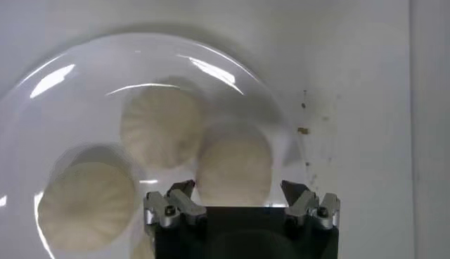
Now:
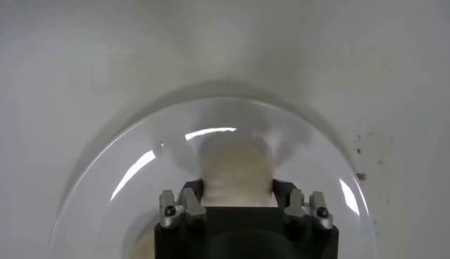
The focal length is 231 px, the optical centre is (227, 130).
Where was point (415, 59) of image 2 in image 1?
[367, 18]
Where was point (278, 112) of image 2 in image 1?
[216, 55]
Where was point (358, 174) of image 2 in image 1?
[301, 129]
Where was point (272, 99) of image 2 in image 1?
[216, 47]
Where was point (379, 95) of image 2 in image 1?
[328, 51]
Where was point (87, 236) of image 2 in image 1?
[14, 166]
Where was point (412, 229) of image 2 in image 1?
[353, 187]
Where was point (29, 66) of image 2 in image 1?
out of view
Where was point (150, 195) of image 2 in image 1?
[83, 131]
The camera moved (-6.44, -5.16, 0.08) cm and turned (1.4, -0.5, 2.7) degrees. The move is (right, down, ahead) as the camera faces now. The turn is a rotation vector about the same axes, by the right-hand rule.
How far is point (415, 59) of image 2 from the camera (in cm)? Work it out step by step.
Same point in image 1: (367, 18)
Lens distortion: small
With the camera's turn undone = (367, 18) rotated by (-1.4, 0.5, -2.7) degrees = (363, 18)
Shift in x = 363 - 415 = -52 px
Pixels from centre = 363 - 227 = 136 px
Depth = (focal length · move right - pixels from centre · move ahead) / shift = (231 · (-6.44) - 136 · 0.08) / (-52) = (-1487.64 - 10.88) / (-52) = -1498.52 / (-52) = 28.8 cm
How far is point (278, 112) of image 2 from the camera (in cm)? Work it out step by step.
Same point in image 1: (216, 55)
Lens distortion: small
With the camera's turn undone = (216, 55) rotated by (-1.4, 0.5, -2.7) degrees = (215, 62)
Shift in x = 215 - 278 = -63 px
Pixels from centre = 215 - 227 = -12 px
Depth = (focal length · move right - pixels from centre · move ahead) / shift = (231 · (-6.44) - (-12) · 0.08) / (-63) = (-1487.64 - (-0.96)) / (-63) = -1486.68 / (-63) = 23.6 cm
